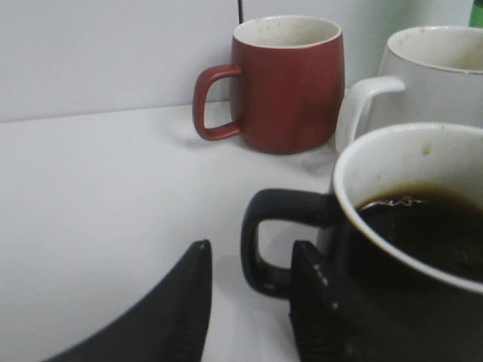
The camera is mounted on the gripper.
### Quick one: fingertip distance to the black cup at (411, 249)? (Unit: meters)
~0.070 meters

